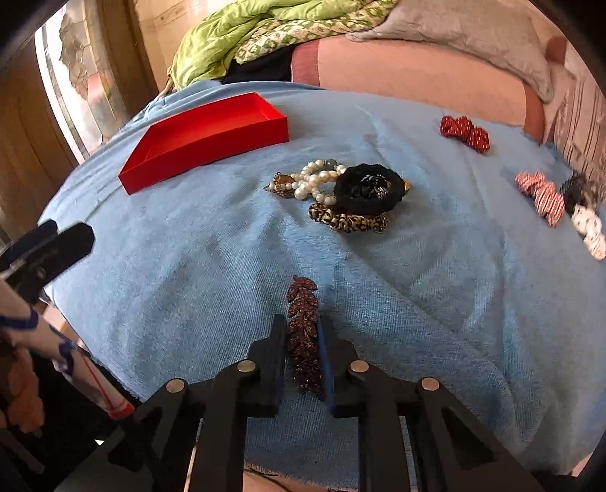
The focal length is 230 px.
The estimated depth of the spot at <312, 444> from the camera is 3.7in.
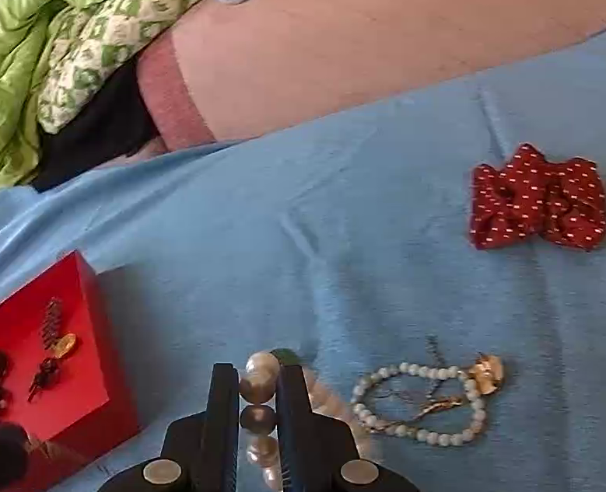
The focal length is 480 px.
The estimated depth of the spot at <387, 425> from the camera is 8.7in.
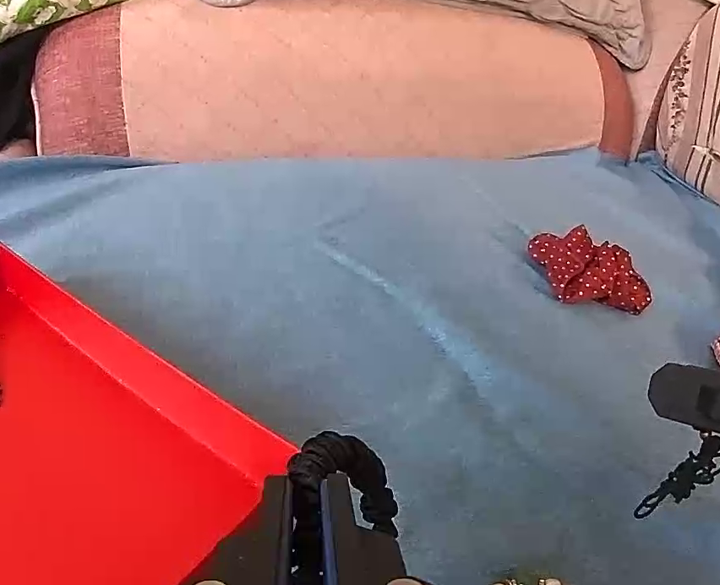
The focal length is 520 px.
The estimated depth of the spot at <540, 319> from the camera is 13.2in.
